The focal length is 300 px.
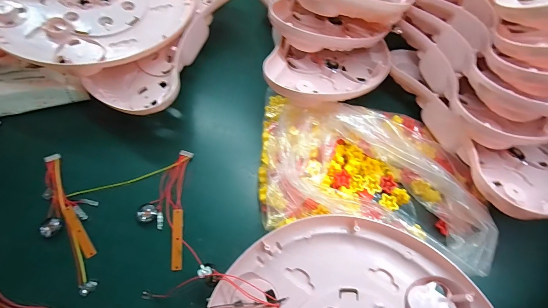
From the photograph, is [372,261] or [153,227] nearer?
[372,261]

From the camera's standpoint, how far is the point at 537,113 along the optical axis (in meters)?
0.355

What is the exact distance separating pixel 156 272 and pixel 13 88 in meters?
0.379

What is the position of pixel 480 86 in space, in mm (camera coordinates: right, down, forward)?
(246, -81, 357)

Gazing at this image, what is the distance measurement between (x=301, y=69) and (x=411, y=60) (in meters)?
0.215

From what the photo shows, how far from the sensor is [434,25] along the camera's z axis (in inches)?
20.23

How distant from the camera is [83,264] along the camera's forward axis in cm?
39.4

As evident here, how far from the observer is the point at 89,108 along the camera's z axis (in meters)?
0.502

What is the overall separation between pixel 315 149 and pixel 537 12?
11.18 inches

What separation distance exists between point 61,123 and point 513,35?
0.662 m

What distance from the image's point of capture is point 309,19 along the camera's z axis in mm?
513

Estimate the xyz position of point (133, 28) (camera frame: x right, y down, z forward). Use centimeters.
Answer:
(-23.6, -21.1, 50.3)

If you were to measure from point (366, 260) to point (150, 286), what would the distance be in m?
0.276

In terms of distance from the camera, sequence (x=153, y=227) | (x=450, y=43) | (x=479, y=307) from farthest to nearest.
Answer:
(x=450, y=43) → (x=153, y=227) → (x=479, y=307)

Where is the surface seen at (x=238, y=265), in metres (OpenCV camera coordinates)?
(-0.041, 0.127, 0.342)

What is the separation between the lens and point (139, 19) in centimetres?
51.5

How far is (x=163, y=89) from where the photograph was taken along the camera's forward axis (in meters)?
0.481

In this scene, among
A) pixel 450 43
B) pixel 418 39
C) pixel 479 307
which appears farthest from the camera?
pixel 418 39

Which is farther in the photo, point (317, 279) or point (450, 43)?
point (450, 43)

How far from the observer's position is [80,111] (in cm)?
49.6

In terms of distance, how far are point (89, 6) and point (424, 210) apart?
2.123ft

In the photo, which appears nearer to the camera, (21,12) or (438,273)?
(438,273)

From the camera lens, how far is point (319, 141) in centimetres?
43.6
